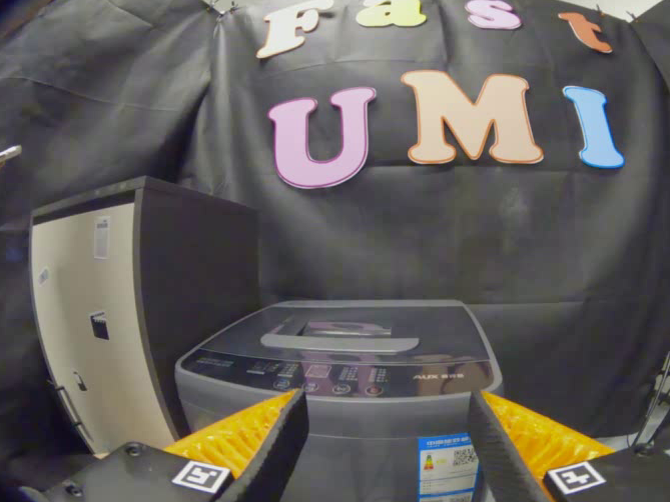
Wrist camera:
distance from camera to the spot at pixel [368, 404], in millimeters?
273 millimeters, roughly.
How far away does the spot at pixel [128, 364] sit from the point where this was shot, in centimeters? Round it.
34 centimeters.
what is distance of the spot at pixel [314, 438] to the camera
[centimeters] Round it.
About 28 centimeters from the camera.
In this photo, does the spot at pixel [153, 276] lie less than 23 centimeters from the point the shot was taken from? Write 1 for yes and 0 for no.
0
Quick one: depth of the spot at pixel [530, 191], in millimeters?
655 millimeters or so.
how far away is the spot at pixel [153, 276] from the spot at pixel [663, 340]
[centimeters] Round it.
They're about 120 centimeters apart.
